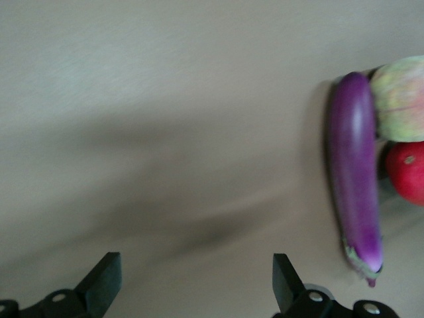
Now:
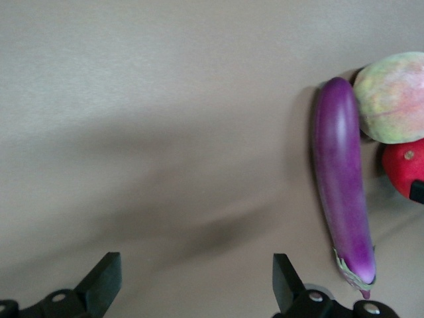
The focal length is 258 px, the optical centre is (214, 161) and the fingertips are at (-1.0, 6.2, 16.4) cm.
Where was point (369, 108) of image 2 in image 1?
[384, 103]
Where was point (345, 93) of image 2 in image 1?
[362, 88]
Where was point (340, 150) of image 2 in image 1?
[355, 143]
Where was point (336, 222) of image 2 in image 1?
[348, 212]
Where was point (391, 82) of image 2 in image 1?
[409, 79]
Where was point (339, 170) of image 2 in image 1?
[353, 162]
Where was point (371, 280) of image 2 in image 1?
[378, 269]
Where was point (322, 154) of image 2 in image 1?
[337, 146]
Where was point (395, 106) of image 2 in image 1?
[410, 102]
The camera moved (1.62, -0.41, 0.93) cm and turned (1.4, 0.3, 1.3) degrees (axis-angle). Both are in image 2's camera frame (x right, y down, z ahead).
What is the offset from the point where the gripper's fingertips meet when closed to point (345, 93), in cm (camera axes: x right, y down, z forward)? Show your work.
In image 1: (362, 88)
Lens distortion: small
Corrected for the turn = (362, 88) rotated by (-1.4, -0.3, -1.3) degrees = (358, 92)
Parallax in x = 358 − 345 = 13 px
Pixels from centre = 358 − 214 = 144 px
Depth = (focal length × move right − pixels from centre × move ahead) / parallax = (258 × 1.62 − 144 × 0.93) / 13 = (417.96 − 133.92) / 13 = 284.04 / 13 = 21.8 cm
Right of the camera = (x − centre x) × depth / focal length = (345 − 214) × 21.8 / 258 = 11.1 cm
Down from the camera = (y − centre y) × depth / focal length = (93 − 161) × 21.8 / 258 = -5.7 cm
Offset = (right, down, depth) − fingertips = (11.1, -5.7, 21.8) − (-1.0, 6.2, 16.4) = (12.1, -11.9, 5.4) cm
Is that point where the fingertips would close? no
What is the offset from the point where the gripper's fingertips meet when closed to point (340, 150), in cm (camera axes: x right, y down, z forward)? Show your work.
In image 1: (355, 143)
Lens distortion: small
Corrected for the turn = (355, 143) rotated by (-1.4, -0.3, -1.3) degrees = (353, 146)
Parallax in x = 353 − 340 = 13 px
Pixels from centre = 353 − 214 = 139 px
Depth = (focal length × move right − pixels from centre × move ahead) / parallax = (258 × 1.62 − 139 × 0.93) / 13 = (417.96 − 129.27) / 13 = 288.69 / 13 = 22.2 cm
Right of the camera ≈ 11.0 cm
Down from the camera ≈ -1.0 cm
Offset = (right, down, depth) − fingertips = (11.0, -1.0, 22.2) − (-1.0, 6.2, 16.4) = (12.0, -7.2, 5.8) cm
Is that point where the fingertips would close? no
